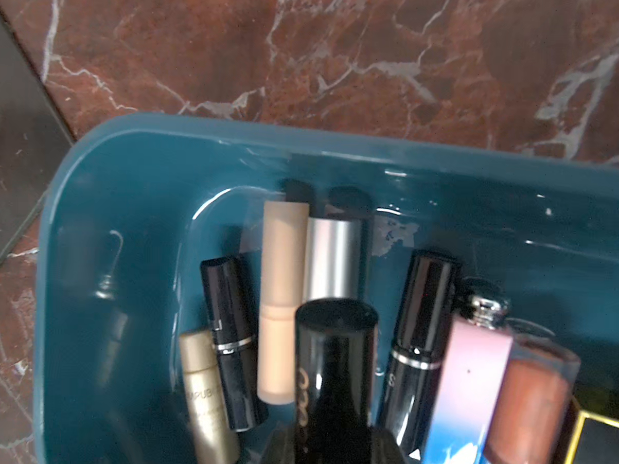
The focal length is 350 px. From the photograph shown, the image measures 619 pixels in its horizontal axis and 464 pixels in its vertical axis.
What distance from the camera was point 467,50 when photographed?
0.444ft

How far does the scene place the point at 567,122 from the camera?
12.4cm

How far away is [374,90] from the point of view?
0.15 meters

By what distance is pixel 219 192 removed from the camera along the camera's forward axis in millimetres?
175

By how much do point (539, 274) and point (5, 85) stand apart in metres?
0.32

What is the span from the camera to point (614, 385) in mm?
118

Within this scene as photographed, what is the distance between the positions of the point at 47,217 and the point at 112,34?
0.393ft

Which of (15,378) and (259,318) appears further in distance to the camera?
(15,378)

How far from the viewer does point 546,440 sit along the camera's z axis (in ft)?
0.37

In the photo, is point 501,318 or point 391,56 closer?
point 501,318

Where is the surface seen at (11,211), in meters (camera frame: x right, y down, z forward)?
(-0.195, -0.012, 0.241)

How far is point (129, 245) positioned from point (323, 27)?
0.413 feet

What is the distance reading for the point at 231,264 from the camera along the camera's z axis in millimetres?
163

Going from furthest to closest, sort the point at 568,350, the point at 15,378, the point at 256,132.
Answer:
the point at 15,378, the point at 568,350, the point at 256,132

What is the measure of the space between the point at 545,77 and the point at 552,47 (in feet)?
0.03

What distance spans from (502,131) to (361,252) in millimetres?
71

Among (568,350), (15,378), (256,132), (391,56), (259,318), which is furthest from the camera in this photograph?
(15,378)

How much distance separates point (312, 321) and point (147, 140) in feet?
0.27

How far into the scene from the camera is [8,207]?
9.50 inches

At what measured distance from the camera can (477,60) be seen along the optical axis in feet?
0.44

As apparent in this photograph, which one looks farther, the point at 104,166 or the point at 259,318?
the point at 259,318

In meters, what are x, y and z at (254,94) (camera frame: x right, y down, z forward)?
(-0.026, -0.061, 0.172)

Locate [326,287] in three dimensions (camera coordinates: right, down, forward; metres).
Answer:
(0.007, 0.021, 0.141)
